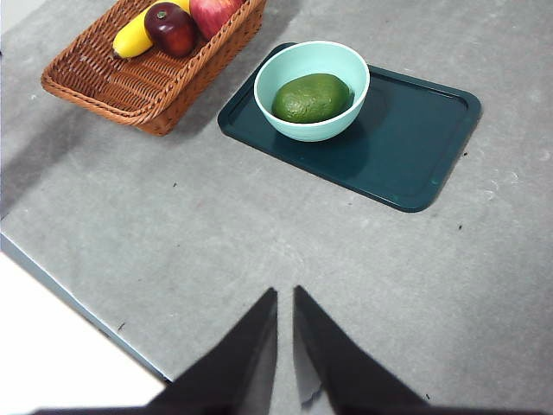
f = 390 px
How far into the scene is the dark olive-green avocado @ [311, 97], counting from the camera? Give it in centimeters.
approximately 39.9 centimeters
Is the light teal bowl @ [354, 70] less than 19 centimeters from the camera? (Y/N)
N
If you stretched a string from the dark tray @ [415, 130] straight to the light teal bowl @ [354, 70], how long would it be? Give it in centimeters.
approximately 9.1 centimeters
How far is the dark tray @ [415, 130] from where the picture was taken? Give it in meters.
approximately 0.420 meters
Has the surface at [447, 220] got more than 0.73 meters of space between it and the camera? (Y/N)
N
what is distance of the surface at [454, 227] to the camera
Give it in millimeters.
approximately 363 millimeters
